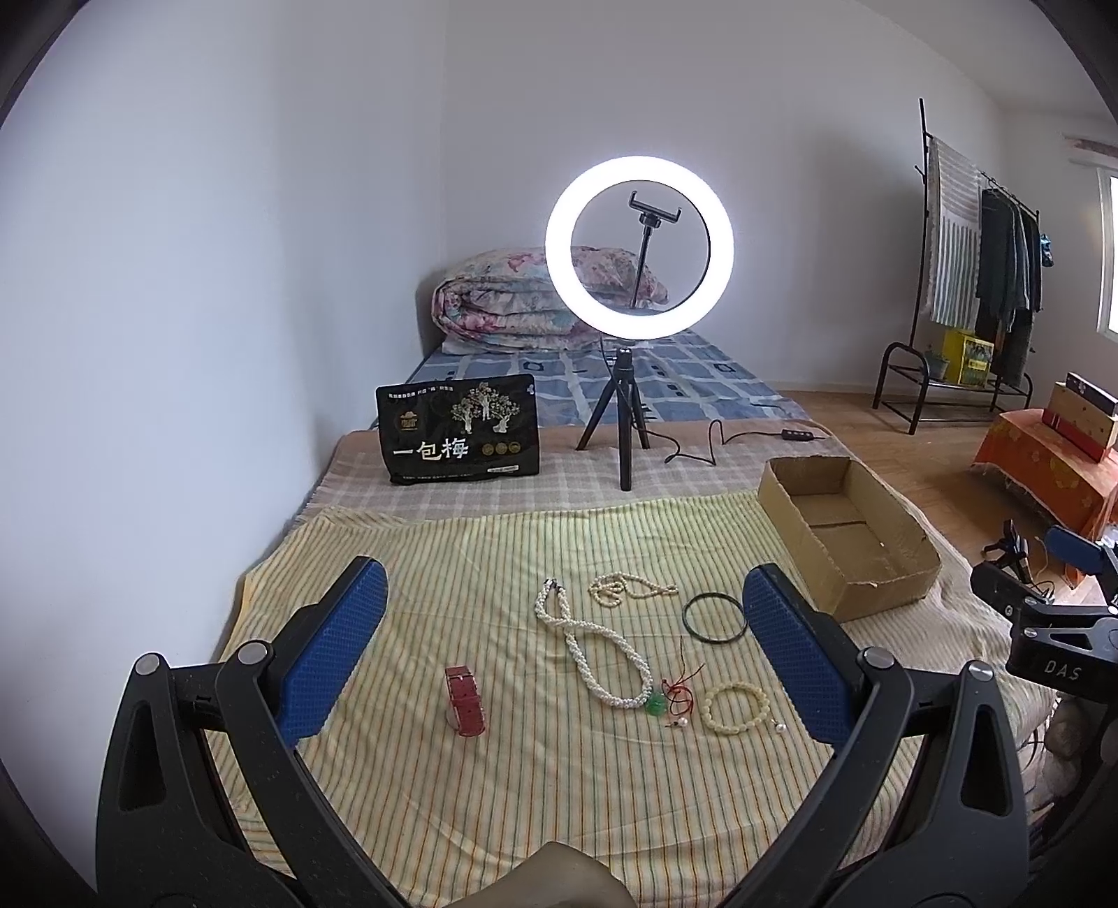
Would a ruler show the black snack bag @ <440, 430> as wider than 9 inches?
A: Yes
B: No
B
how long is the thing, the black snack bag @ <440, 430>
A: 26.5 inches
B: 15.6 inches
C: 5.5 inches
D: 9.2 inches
D
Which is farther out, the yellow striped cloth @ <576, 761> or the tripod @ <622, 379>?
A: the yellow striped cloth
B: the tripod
B
